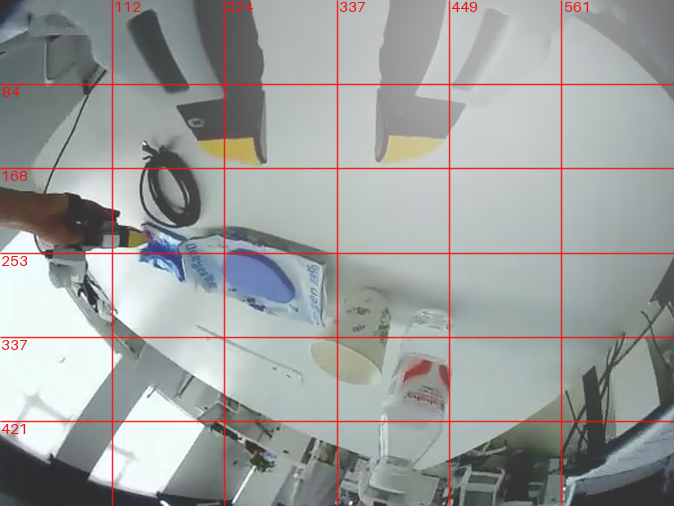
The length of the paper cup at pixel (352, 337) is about 9.5 centimetres.
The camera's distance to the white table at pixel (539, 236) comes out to 15.6 centimetres.
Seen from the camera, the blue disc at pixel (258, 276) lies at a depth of 31.6 centimetres.
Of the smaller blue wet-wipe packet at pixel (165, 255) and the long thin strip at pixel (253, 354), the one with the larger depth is the long thin strip.
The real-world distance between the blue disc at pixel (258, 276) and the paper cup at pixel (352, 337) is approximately 15.0 centimetres.
